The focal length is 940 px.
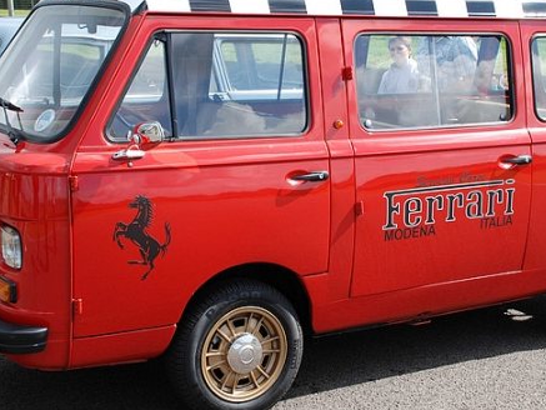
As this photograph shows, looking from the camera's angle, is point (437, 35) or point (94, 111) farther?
point (437, 35)

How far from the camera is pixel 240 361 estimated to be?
4572 mm

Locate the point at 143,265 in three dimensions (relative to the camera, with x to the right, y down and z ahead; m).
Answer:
(-0.58, 0.27, 4.23)

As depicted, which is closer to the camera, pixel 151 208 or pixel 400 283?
pixel 151 208

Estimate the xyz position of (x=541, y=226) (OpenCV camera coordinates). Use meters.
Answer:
(1.56, 0.13, 5.41)

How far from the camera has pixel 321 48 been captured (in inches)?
184

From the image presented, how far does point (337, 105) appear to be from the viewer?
4.73 m

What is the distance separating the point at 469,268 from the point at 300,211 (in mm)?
1200

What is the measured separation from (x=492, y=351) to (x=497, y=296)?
1.45ft

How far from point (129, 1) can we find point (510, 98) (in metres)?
2.26

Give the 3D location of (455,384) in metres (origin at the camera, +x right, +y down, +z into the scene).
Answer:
(1.01, 0.99, 5.17)

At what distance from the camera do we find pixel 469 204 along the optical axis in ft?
16.8

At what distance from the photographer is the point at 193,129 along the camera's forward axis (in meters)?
4.39

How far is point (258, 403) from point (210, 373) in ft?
0.98

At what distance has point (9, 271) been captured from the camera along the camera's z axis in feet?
13.7

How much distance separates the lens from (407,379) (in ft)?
17.2

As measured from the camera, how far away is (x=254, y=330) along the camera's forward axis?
4628mm

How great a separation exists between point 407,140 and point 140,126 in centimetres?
148

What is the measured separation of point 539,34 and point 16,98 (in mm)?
2927

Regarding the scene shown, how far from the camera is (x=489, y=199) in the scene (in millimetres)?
5190
